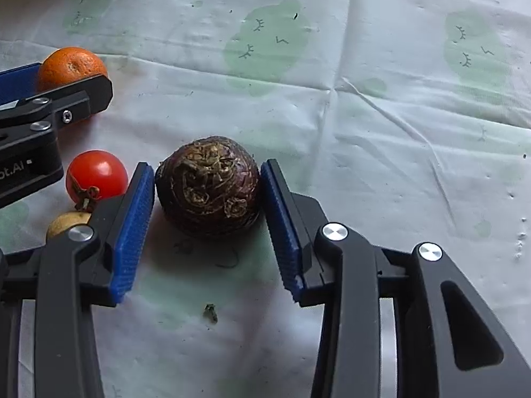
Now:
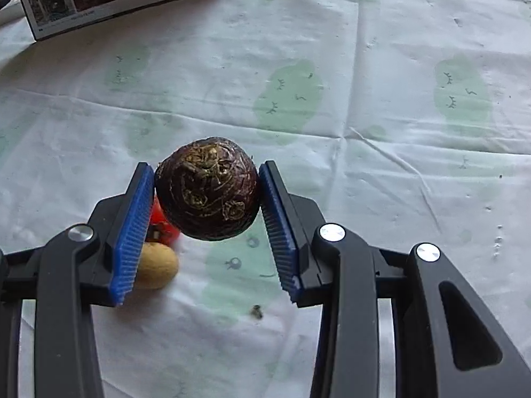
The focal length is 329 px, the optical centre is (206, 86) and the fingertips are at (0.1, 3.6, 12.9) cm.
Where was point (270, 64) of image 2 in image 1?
[249, 2]
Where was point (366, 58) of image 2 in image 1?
[363, 1]
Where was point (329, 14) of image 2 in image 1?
out of view
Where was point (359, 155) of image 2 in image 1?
[353, 114]
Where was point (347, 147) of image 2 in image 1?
[337, 102]
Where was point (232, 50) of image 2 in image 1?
out of view
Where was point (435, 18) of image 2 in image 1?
out of view
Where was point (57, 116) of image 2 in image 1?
[10, 62]
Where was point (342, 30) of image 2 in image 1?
out of view
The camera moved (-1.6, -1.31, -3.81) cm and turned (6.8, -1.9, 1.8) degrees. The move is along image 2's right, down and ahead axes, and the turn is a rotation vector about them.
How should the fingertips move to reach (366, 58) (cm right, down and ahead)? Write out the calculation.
In image 1: (363, 1)
Lens distortion: too large to triangulate
Depth: about 22.0 cm
Right of the camera: about 11.7 cm
Down from the camera: about -2.1 cm
Offset = (right, down, depth) - fingertips = (11.7, -2.1, 22.0) - (0.1, 3.6, 12.9) = (11.6, -5.7, 9.1) cm
Between the fingers? no
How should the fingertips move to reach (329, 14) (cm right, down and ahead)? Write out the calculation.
In image 1: out of view, so can't triangulate
Depth: about 26.8 cm
Right of the camera: about 10.7 cm
Down from the camera: about -6.3 cm
Offset = (right, down, depth) - fingertips = (10.7, -6.3, 26.8) - (0.1, 3.6, 12.9) = (10.6, -9.9, 13.9) cm
Between the fingers? no
